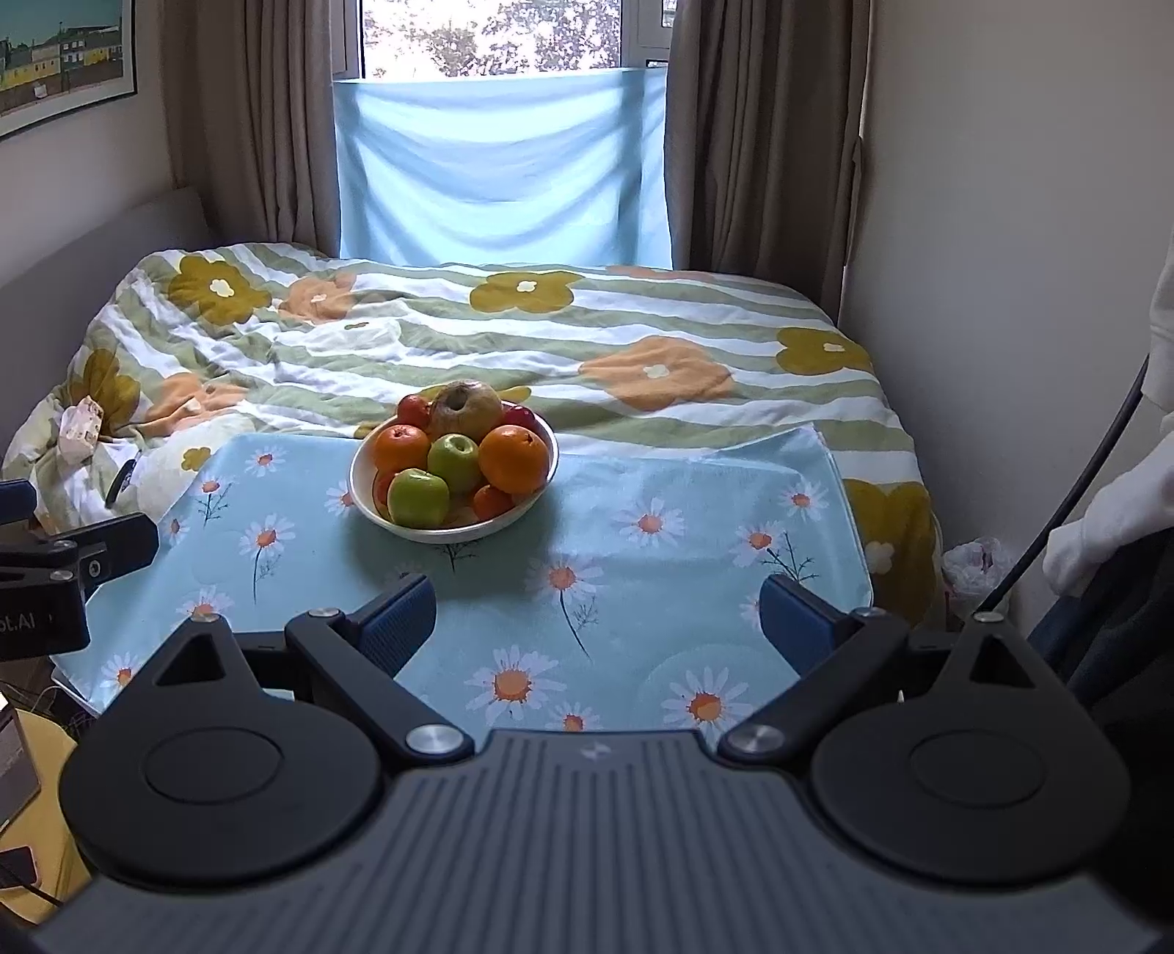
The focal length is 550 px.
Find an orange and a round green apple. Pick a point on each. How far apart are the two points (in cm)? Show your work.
Orange: at (511, 459), depth ~ 43.7 cm
Round green apple: at (417, 498), depth ~ 42.8 cm
Offset in the image plane ~ 8.3 cm
Depth offset = 43.7 - 42.8 = 0.9 cm
Straight-line distance = sqrt(offset in the image plane**2 + depth offset**2) = sqrt(8.3**2 + 0.9**2) = 8.3 cm
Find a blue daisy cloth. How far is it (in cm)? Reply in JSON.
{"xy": [613, 610], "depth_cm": 40.2}
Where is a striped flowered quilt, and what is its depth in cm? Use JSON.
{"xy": [205, 349], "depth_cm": 105.5}
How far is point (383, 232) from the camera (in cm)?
167.1
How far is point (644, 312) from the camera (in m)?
1.212
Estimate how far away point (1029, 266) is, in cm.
64.3
